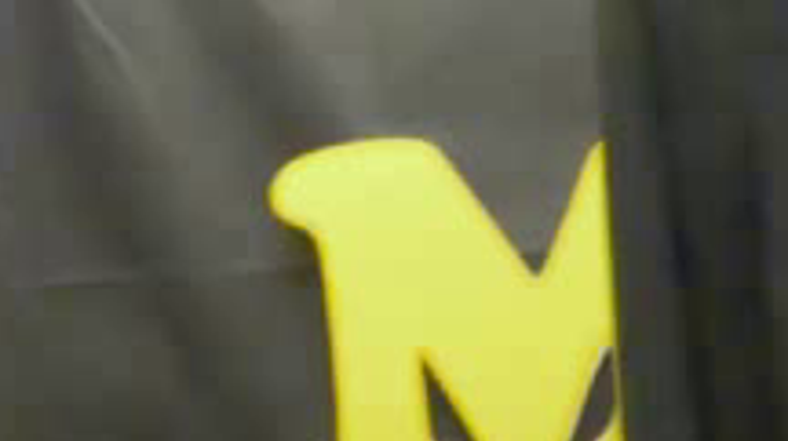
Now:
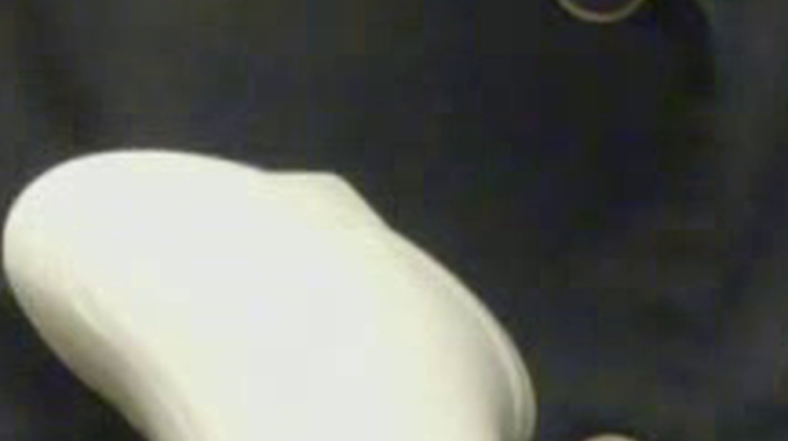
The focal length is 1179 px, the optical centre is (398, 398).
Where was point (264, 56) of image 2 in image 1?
out of view
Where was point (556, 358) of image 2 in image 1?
out of view
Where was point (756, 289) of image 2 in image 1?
out of view
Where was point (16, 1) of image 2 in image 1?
out of view
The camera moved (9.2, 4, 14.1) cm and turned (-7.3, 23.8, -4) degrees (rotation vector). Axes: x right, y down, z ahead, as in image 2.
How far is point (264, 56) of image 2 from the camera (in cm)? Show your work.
In image 1: out of view, so can't triangulate
Depth by eye ≈ 23.4 cm
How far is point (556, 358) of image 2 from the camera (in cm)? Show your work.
In image 1: out of view, so can't triangulate
Depth by eye ≈ 25.4 cm
